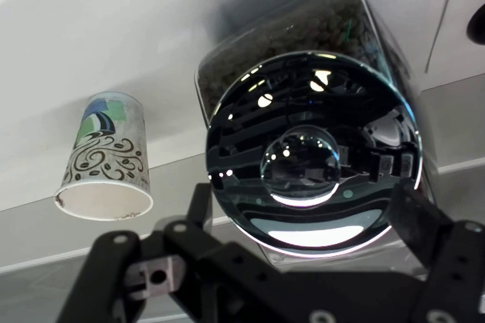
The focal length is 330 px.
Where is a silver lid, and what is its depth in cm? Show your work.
Location: (314, 153)
Opposite edges: (282, 55), (344, 249)
Span in the image = √((344 - 282)² + (249 - 55)²) = 204 px
Real span ≈ 11.9 cm
Distance = focal length · real span / span in the image = 330 · 11.9 / 204 = 19.2 cm
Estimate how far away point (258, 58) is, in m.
0.23
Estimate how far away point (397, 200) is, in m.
0.15
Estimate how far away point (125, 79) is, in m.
0.33
